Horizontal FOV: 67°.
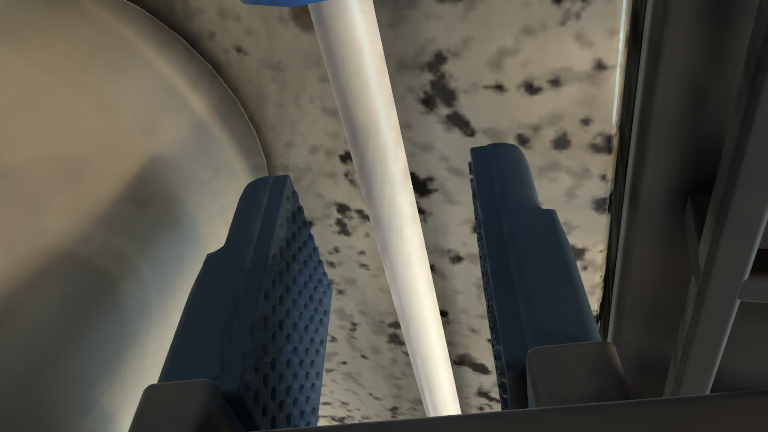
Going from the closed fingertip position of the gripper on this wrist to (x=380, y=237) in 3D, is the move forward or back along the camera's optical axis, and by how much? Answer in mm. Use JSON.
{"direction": "forward", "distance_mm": 37}

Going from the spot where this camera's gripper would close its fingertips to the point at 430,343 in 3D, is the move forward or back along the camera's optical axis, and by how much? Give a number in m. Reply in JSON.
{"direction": "forward", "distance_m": 0.072}

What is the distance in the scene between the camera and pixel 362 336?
0.25m

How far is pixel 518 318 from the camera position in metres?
0.08

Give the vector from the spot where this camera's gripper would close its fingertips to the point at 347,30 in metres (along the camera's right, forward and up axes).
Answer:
(-0.010, -0.009, 0.042)

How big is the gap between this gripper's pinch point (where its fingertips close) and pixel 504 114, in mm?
53

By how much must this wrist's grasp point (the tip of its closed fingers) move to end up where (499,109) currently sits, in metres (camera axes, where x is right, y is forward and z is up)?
(0.030, 0.029, 0.032)

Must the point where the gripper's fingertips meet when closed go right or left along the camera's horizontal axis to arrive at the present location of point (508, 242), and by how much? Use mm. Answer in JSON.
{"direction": "right", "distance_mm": 18}

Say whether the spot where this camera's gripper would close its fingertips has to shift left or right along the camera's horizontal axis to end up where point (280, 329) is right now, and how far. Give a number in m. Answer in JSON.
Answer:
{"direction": "left", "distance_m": 0.021}

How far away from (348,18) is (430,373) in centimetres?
14.0

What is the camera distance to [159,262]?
0.465ft

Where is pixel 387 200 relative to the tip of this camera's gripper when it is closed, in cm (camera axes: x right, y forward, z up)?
(-0.1, 2.4, 0.6)

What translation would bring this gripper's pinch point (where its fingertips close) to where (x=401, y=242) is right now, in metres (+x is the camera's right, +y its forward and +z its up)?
(0.003, 0.036, -0.005)

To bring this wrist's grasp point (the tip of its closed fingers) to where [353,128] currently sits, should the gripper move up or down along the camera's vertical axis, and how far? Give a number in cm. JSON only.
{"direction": "up", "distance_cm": 2.4}

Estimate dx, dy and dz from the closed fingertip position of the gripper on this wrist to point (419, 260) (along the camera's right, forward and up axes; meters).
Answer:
(0.009, 0.044, -0.011)

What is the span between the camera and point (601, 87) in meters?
0.15

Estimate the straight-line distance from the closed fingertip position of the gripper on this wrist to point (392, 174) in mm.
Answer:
23

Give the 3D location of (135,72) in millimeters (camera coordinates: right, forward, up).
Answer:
(-65, 151, 37)
